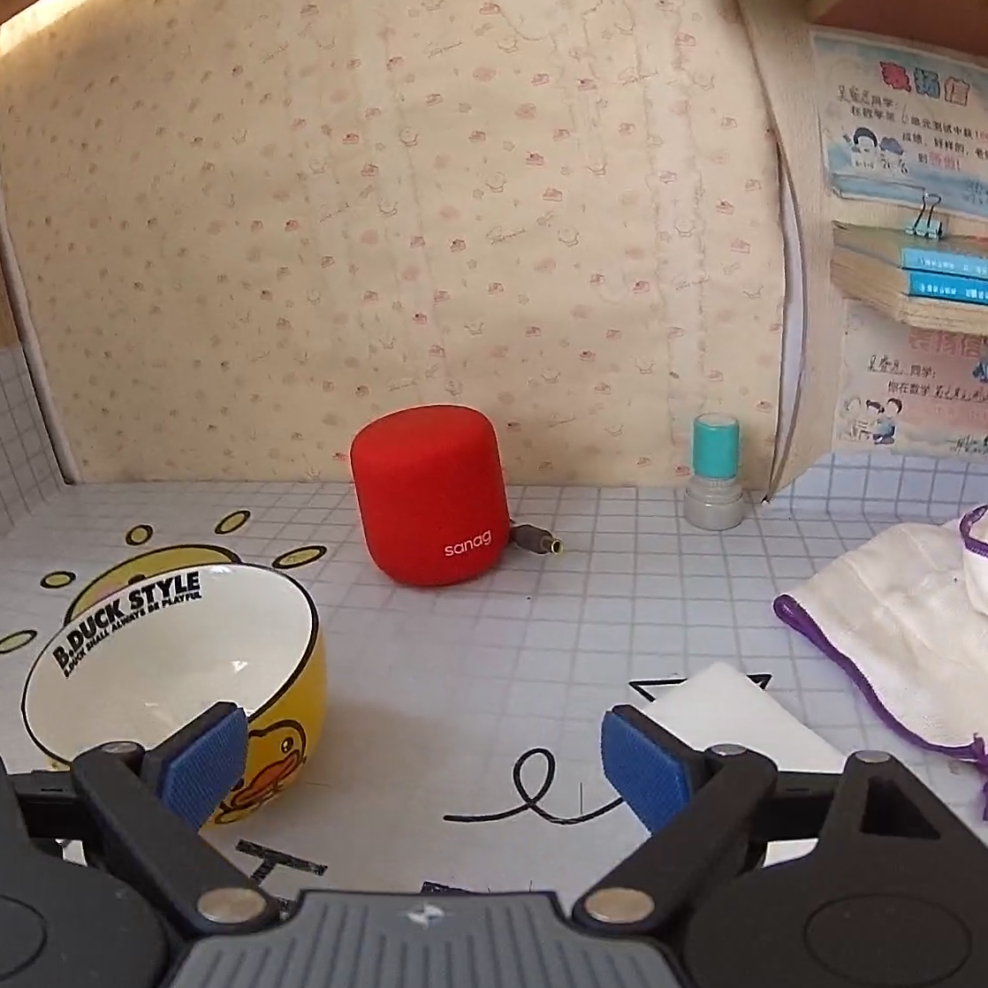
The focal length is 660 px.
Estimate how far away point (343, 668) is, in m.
0.310
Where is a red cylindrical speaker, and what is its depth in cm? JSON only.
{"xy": [429, 480], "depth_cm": 32.3}
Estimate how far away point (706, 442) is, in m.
0.350
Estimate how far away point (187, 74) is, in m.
0.346
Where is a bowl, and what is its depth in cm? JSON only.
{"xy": [178, 643], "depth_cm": 27.4}
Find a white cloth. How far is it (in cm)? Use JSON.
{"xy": [959, 627], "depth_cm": 23.8}
